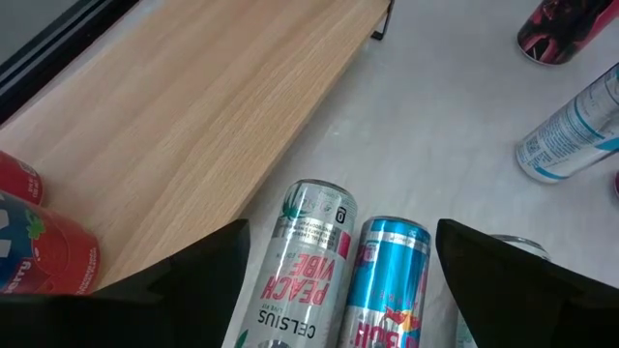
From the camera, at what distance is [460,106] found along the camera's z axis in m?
0.329

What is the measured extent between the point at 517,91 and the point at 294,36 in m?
0.251

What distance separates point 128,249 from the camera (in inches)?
8.03

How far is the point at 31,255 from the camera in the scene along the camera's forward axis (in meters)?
0.144

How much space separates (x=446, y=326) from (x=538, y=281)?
0.680 ft

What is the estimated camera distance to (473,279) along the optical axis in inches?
3.33

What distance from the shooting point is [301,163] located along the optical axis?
0.959ft

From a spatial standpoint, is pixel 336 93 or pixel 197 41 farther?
pixel 336 93

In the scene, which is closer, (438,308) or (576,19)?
(438,308)

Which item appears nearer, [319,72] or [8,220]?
[8,220]

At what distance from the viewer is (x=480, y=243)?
84mm

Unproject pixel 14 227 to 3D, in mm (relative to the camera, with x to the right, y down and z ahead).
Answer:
(-131, 22, 136)

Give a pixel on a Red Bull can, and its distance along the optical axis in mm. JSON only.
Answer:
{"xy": [381, 280], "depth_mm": 203}

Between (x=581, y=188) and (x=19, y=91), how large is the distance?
54.8cm

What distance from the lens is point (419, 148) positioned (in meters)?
0.305

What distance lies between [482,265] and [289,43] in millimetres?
261

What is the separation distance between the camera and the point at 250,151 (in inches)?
9.39

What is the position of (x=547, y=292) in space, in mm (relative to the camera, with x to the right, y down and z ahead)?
(47, 23, 61)
